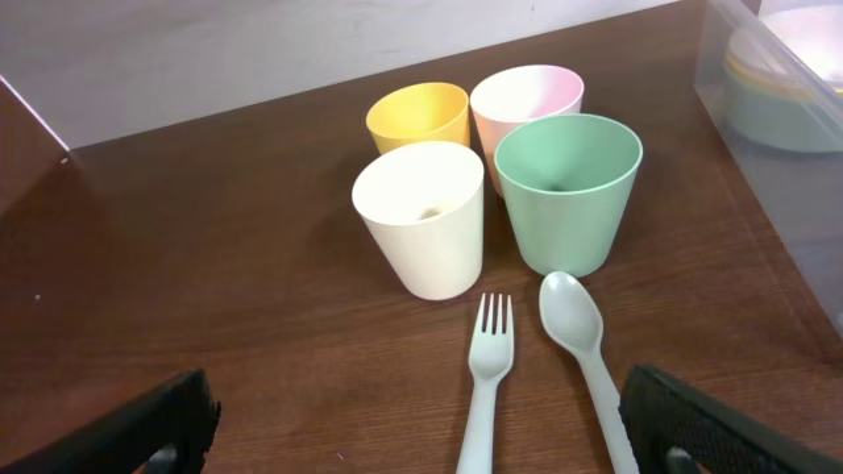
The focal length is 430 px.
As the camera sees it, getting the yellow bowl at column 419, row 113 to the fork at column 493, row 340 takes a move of 4.5 centimetres to the right, 16.1 centimetres down and 9.2 centimetres back.
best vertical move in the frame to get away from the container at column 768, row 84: down
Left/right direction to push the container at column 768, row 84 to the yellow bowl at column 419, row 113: left.
